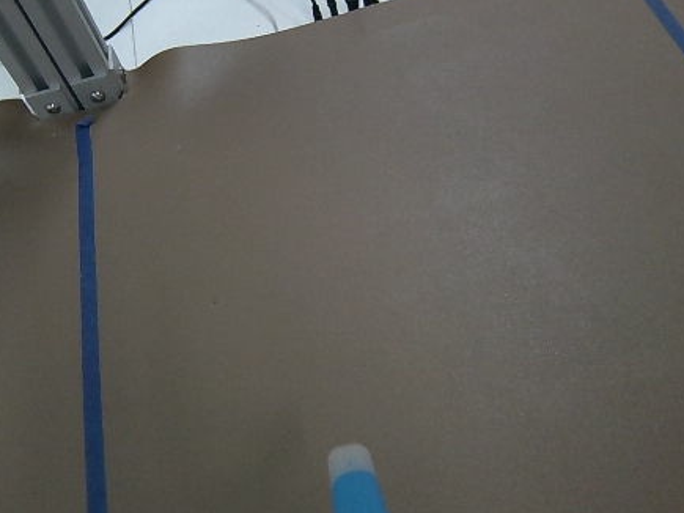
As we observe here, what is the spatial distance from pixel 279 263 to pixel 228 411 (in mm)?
91

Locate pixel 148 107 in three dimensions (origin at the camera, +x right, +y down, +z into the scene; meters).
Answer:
(-0.136, -0.105, 0.504)

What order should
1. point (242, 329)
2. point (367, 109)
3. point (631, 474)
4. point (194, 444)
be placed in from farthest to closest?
point (367, 109), point (242, 329), point (194, 444), point (631, 474)

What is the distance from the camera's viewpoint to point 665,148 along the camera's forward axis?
1.399 feet

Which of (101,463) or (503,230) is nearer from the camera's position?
(101,463)

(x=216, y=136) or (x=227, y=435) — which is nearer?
(x=227, y=435)

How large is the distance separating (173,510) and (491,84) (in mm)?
319

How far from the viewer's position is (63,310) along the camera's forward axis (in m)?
0.422

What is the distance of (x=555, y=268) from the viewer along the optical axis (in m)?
0.394

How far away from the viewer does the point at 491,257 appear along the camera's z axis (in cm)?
40.3

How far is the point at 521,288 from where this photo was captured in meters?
0.391

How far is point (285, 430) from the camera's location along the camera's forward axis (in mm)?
365

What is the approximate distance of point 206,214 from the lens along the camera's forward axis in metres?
0.447

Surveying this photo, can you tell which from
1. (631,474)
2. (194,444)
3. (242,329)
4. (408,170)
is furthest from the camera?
(408,170)

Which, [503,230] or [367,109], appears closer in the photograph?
[503,230]

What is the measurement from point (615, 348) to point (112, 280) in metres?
0.281

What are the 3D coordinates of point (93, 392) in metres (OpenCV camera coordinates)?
(-0.135, 0.074, 0.391)

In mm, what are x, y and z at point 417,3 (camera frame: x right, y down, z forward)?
(55, -184, 525)

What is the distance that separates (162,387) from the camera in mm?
387

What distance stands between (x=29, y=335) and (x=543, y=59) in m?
0.365

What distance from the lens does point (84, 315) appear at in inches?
16.47

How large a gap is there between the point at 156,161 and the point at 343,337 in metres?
0.185

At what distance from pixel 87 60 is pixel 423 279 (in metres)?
0.272
